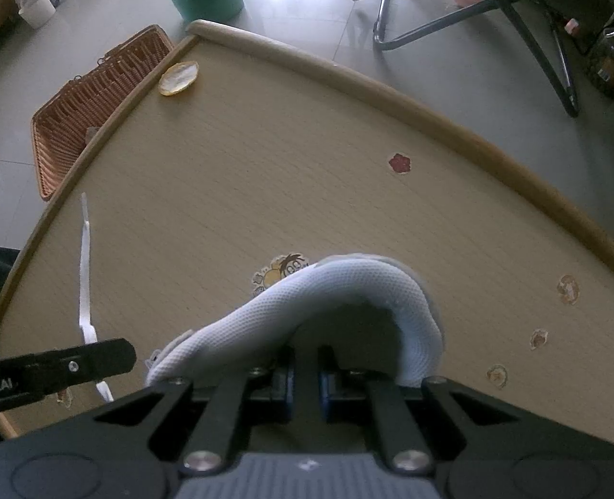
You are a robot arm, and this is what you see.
<question>Between the spot at x=199, y=232 and the spot at x=381, y=163, what's the distance in cm?</question>
<answer>12 cm.</answer>
<question>Find the depth of the spot at x=169, y=238. [cm]</question>
<answer>21 cm.</answer>
<question>the depth at the spot at x=496, y=95 in cm?</question>
<answer>71 cm.</answer>
<question>Who is nearer to the camera, the spot at x=65, y=137 or the spot at x=381, y=163?</question>
<answer>The spot at x=381, y=163.</answer>
<question>Find the depth of the spot at x=256, y=51. [cm]</question>
<answer>24 cm.</answer>
